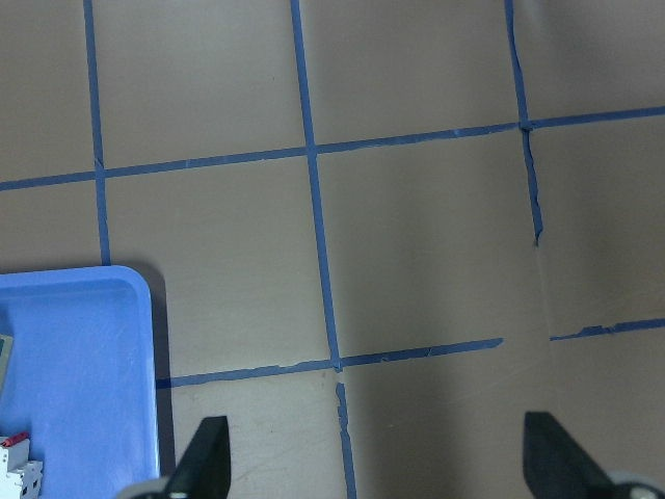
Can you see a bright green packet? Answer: no
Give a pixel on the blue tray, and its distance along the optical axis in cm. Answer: column 62, row 364, 53cm
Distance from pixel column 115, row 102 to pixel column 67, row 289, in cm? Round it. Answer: 22cm
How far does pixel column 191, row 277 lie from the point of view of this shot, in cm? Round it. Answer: 54cm
